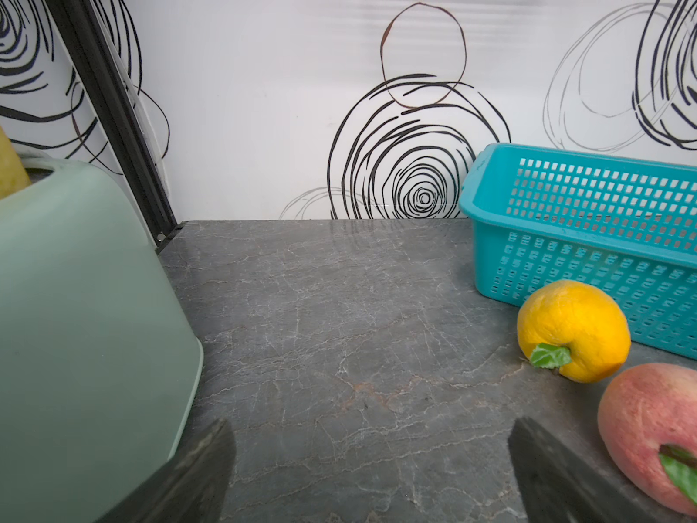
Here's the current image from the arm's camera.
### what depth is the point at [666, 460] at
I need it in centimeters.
14.6 cm

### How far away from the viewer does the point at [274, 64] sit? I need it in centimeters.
41.7 cm

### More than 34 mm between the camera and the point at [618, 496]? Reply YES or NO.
YES

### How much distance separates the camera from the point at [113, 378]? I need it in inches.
6.4 in

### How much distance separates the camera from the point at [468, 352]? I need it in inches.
10.2 in

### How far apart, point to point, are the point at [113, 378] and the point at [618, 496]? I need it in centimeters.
20.7 cm

